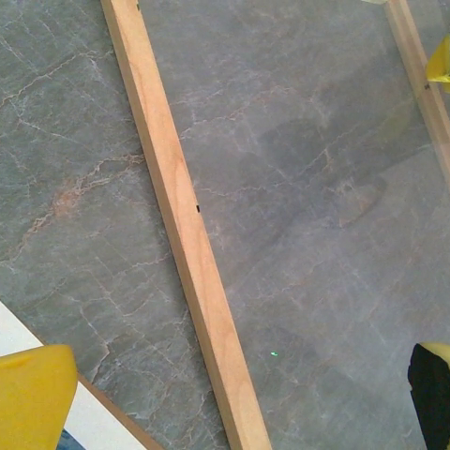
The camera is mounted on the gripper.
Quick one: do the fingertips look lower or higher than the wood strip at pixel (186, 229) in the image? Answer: lower
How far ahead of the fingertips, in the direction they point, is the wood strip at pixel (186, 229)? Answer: 10.6 centimetres
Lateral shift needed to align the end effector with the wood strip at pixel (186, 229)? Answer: 2.9 centimetres to the left
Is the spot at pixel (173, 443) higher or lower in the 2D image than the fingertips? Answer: lower
